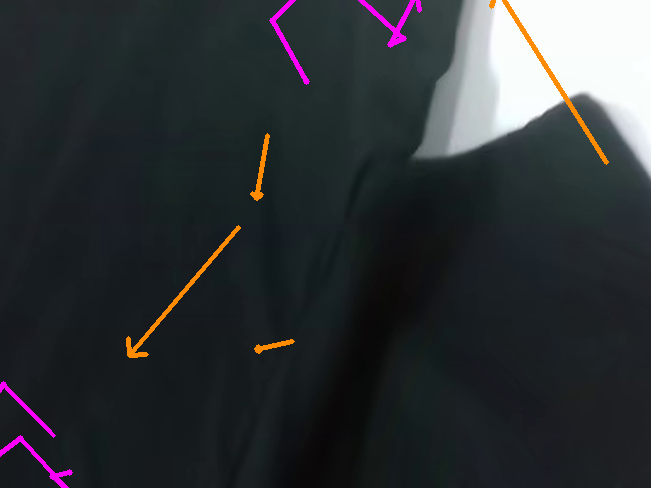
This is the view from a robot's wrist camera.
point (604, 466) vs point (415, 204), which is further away point (415, 204)
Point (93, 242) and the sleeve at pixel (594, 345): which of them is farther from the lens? point (93, 242)
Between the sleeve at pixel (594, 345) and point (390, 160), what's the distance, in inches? ~3.2 inches
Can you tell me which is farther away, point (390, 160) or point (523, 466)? point (390, 160)
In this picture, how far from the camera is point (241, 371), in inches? ~10.6 inches
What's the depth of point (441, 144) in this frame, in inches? ~11.0 inches
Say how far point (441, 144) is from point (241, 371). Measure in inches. ~3.3 inches
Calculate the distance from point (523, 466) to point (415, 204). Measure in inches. ~3.1 inches
